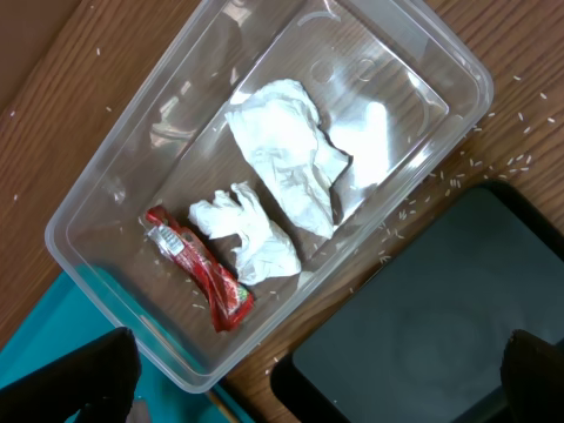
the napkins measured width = 66 mm
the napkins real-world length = 123 mm
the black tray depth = 337 mm
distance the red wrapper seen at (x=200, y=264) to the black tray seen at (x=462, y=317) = 246 mm
